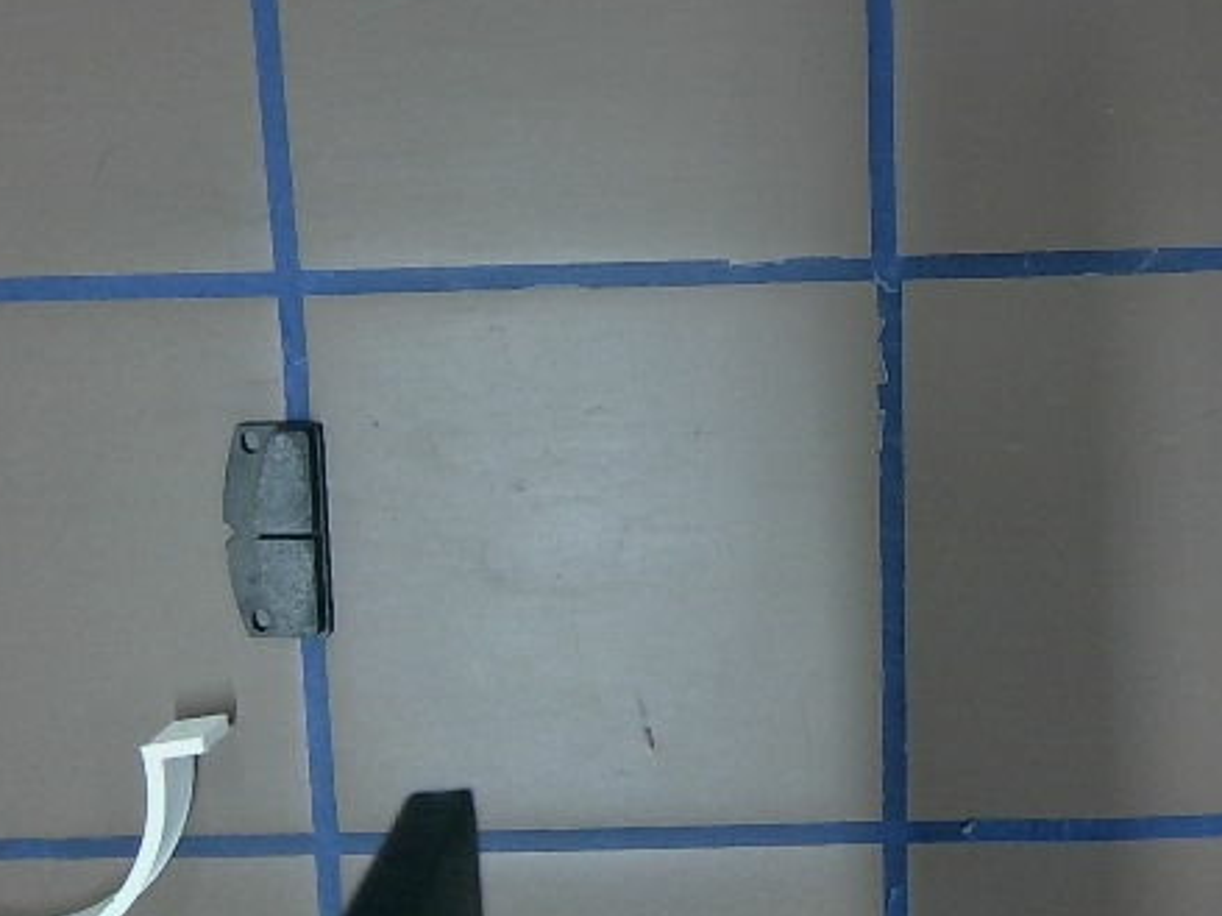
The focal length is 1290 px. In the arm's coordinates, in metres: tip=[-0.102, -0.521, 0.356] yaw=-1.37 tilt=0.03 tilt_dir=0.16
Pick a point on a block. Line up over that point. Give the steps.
Block: pixel (276, 530)
Spot straight below the gripper: (801, 410)
Gap right in the image ~ -0.214 m
Gap up in the image ~ -0.043 m
Image right, in the arm's axes = (cos(yaw), sin(yaw)) = (cos(-1.37), sin(-1.37)) = (0.199, -0.980)
Image up, in the arm's axes = (-sin(yaw), cos(yaw)) = (0.980, 0.199)
Move = gap right * image right + gap up * image up = -0.214 * (0.199, -0.980) + (-0.043) * (0.980, 0.199) = (-0.085, 0.201) m
Target = tip + move = (-0.102, -0.521) + (-0.085, 0.201) = (-0.187, -0.320) m
Length of the move = sqrt((-0.085)**2 + 0.201**2) = 0.218 m
Lined up before the move (within 0.02 m)? 0.218 >= 0.02, so no
